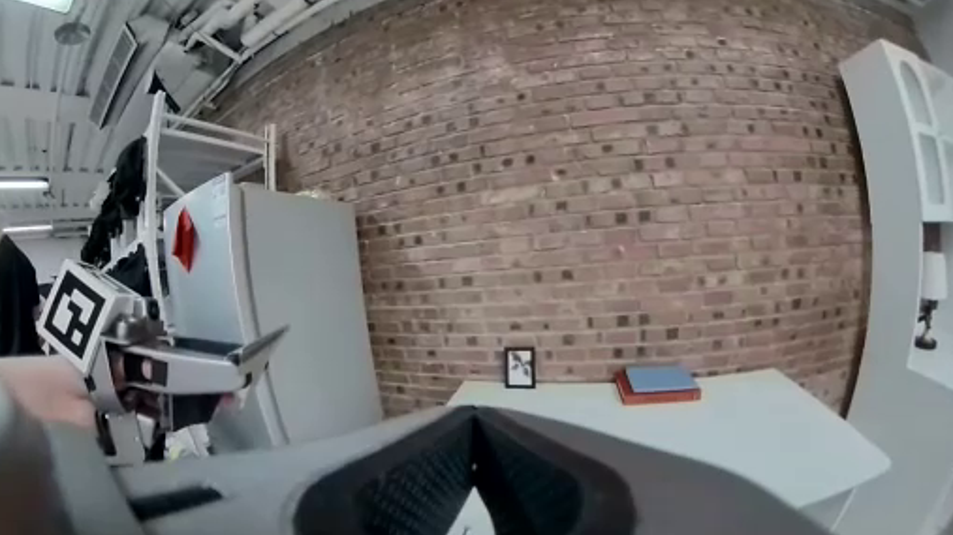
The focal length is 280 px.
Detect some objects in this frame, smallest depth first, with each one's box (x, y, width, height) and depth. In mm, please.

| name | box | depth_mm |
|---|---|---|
| white refrigerator | [164, 175, 218, 277] | 599 |
| red book | [615, 370, 86, 35] | 791 |
| blue book | [626, 366, 71, 28] | 828 |

